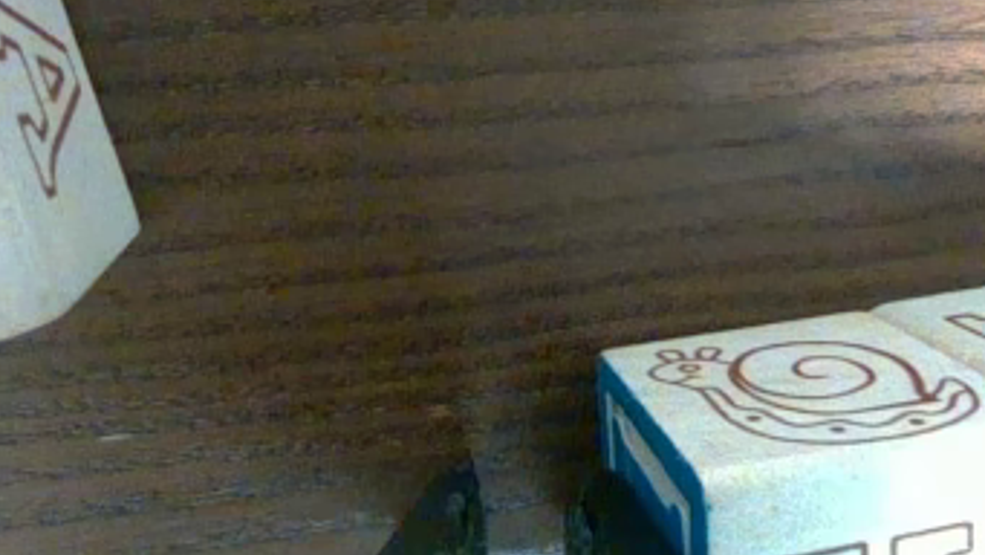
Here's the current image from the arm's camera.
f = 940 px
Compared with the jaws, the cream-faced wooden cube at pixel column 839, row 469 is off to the right.
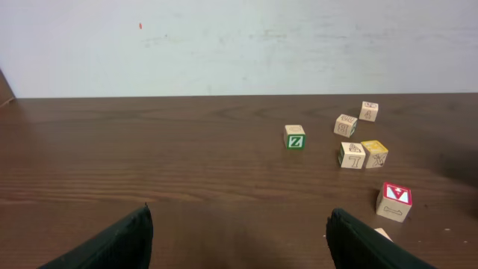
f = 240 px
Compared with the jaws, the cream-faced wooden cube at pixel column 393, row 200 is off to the right.
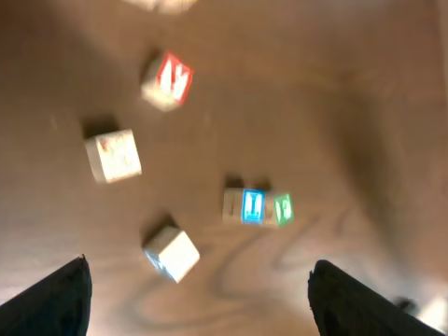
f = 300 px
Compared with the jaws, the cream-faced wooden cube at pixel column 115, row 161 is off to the left.
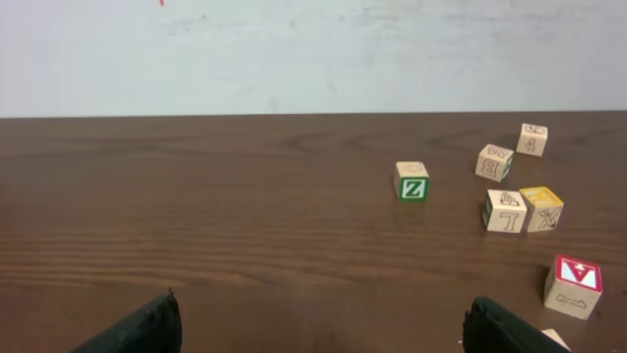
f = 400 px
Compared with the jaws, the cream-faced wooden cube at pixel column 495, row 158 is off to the right.
